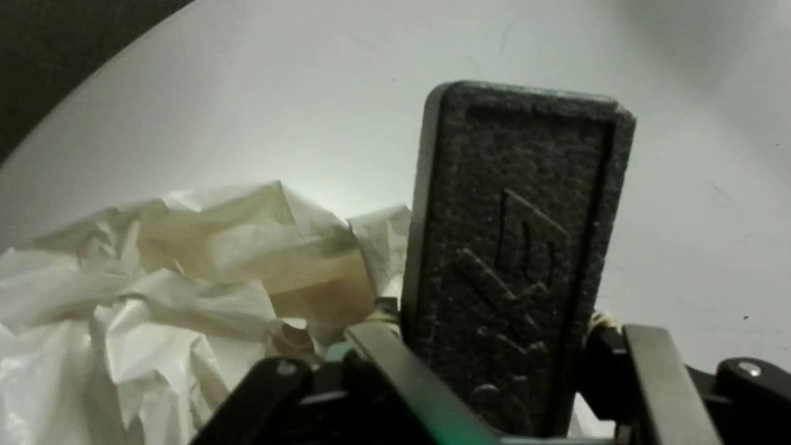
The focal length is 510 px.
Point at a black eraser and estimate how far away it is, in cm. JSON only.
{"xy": [516, 230], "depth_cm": 12.5}
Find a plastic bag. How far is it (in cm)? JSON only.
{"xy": [160, 328], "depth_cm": 20.8}
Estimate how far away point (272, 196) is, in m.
0.219
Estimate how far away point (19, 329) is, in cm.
22.0
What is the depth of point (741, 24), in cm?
23.8
